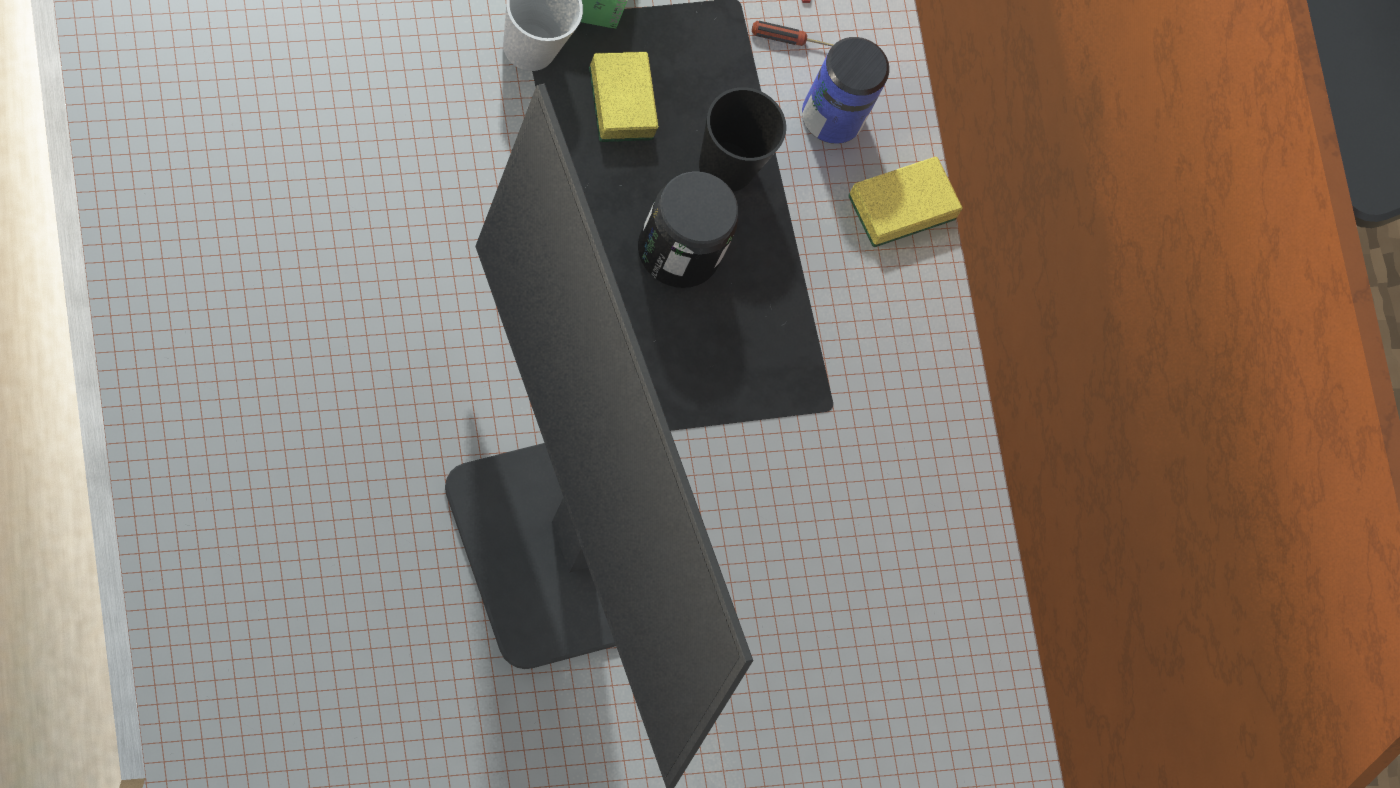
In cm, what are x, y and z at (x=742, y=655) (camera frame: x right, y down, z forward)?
(3.7, 23.0, 429.9)

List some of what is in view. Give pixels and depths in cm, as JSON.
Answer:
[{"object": "can", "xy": [845, 90], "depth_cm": 493.9}]

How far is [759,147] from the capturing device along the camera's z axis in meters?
4.991

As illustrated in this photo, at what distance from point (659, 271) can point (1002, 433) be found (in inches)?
31.62

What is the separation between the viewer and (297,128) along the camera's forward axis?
16.182 feet

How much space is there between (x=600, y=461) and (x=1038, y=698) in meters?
0.568

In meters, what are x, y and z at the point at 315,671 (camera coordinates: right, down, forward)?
(-0.371, 0.268, 4.712)

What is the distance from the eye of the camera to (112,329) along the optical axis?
4.807 m

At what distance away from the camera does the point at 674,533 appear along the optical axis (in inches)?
173.28

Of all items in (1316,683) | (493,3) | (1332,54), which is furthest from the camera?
(1332,54)

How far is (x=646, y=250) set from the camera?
4.919m

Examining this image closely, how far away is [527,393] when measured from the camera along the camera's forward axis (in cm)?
474.8

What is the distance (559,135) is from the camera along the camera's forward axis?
4.460m

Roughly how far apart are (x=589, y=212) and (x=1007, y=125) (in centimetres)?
117.2

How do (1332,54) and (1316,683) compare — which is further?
(1332,54)

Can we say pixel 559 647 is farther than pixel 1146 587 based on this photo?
No

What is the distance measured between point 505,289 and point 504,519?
0.235 metres

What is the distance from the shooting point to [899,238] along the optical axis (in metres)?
5.017
